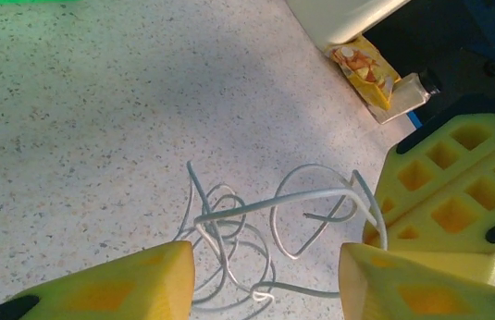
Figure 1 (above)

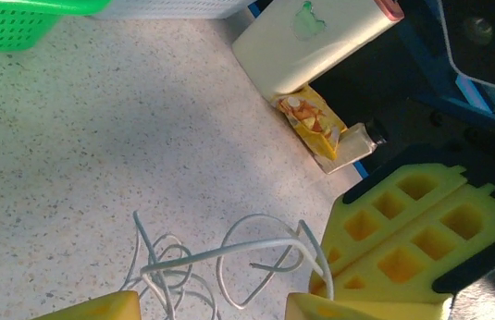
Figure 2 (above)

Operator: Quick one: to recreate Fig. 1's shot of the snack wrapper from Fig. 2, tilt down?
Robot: Yes
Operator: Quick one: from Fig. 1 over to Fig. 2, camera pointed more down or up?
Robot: Up
